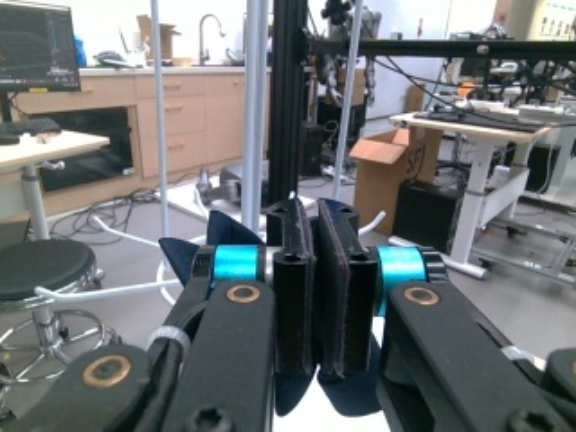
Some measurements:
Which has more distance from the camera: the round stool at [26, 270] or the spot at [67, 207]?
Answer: Of the spot at [67, 207] and the round stool at [26, 270], the one sitting further away is the spot at [67, 207].
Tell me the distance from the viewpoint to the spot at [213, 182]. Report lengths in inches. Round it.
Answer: The depth of the spot at [213, 182] is 109 inches.
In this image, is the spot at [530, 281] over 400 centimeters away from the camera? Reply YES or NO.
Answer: NO
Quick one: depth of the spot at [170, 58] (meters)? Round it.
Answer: Along the camera's viewing axis, the spot at [170, 58] is 2.99 meters out.
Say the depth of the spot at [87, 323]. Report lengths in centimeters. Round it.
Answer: The spot at [87, 323] lies at roughly 132 centimeters from the camera.
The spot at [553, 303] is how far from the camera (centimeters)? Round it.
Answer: The spot at [553, 303] lies at roughly 172 centimeters from the camera.
